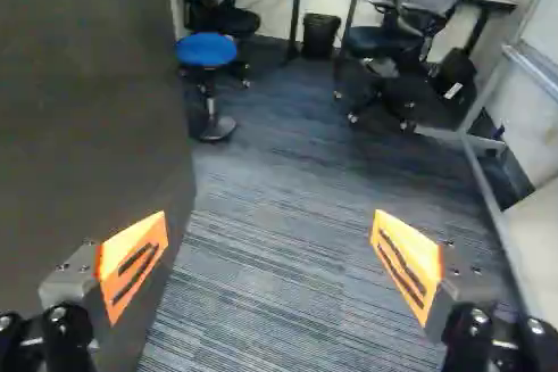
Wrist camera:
Measure the width of the black bin near (322,36) from the image. I need it in meters. -> 0.31
How long would a straight line from the door near (17,101) to the black bin near (322,36) be in meters? -> 2.83
How far off is the blue stool near (208,50) from whoever took this picture in meters? -> 1.39
